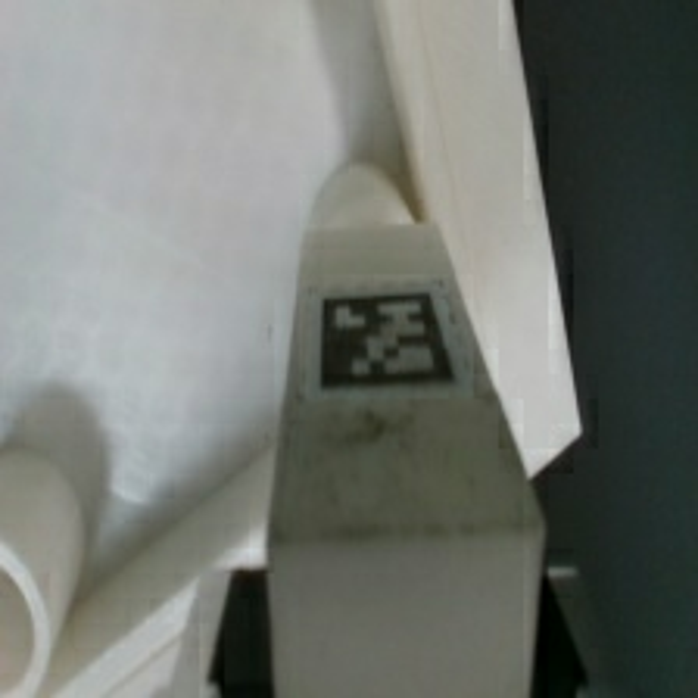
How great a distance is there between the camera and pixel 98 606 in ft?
0.52

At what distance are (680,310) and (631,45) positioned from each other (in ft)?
0.18

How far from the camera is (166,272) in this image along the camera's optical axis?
146 mm

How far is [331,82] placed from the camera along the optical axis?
14.0 cm

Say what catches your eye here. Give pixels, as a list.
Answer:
- leg (391,468)

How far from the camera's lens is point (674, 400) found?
173 millimetres

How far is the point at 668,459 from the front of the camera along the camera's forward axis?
17.8 centimetres

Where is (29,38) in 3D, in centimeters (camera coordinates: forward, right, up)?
(13.0, -8.6, 4.5)

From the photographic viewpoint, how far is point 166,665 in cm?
14.2

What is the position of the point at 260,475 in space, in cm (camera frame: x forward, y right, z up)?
(15.4, -2.9, -2.3)

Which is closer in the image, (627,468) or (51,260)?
(51,260)

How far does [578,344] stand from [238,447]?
0.11 meters

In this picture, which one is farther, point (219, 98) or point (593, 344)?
point (593, 344)

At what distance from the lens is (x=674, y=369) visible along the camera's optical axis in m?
0.17

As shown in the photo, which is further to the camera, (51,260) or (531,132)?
(51,260)

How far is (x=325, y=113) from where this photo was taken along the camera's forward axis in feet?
0.46

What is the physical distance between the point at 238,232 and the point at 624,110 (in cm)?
11.9
